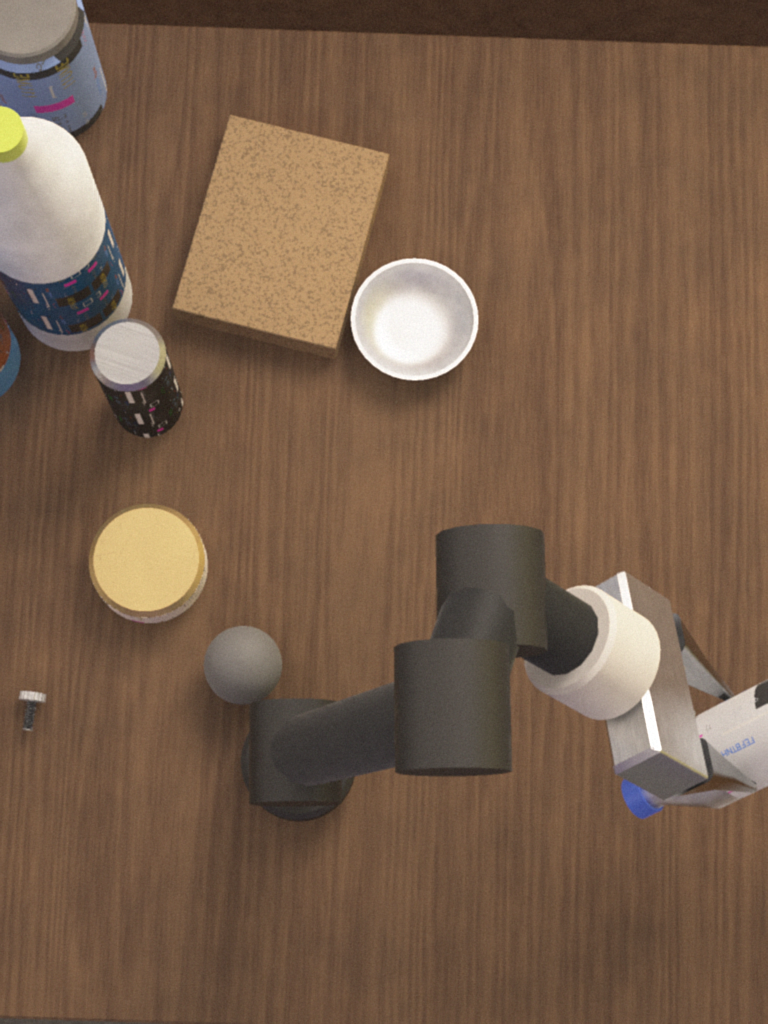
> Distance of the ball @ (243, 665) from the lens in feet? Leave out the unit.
4.3
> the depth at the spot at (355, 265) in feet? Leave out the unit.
4.6
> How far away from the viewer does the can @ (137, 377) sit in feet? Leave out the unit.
4.2
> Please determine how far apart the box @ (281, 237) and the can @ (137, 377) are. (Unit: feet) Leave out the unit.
0.7
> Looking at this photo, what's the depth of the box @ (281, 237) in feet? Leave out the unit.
4.7
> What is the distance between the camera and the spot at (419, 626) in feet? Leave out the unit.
4.5
